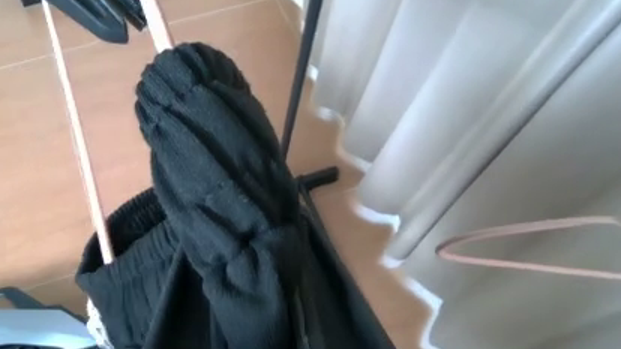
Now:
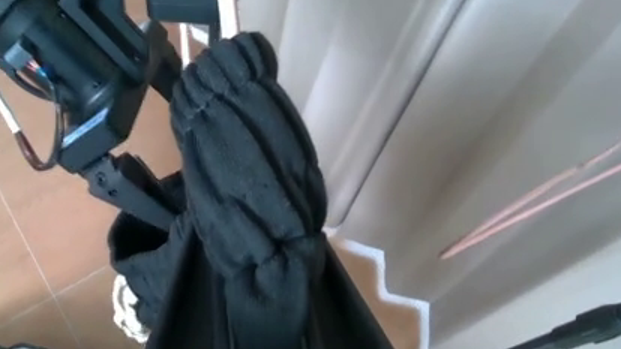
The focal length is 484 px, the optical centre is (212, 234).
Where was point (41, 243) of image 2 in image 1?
[104, 210]
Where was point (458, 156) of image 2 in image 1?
[551, 218]
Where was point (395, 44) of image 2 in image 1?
[506, 81]
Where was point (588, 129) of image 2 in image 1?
out of view
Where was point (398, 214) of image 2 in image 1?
[470, 263]
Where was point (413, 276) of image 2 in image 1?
[464, 333]
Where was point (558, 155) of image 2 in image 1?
out of view
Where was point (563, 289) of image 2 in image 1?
out of view
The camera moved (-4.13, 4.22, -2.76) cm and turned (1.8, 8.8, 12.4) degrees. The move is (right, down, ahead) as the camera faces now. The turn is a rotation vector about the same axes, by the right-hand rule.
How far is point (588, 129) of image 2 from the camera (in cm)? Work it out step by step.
Same point in image 1: out of view, so can't triangulate
Depth by eye ≈ 68.5 cm
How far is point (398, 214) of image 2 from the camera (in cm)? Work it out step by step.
Same point in image 1: (470, 263)
Lens distortion: small
With the camera's turn undone = (470, 263) rotated by (-1.8, -8.8, -12.4) degrees = (383, 231)
Parallax in y = 231 − 214 = 17 px
Pixels from centre = 231 − 234 = -3 px
Depth = (focal length × move down − pixels from centre × move ahead) ÷ parallax = (484 × 4.22 − (-3) × (-2.76)) ÷ 17 = (2042.48 − 8.28) ÷ 17 = 2034.2 ÷ 17 = 119.7 cm
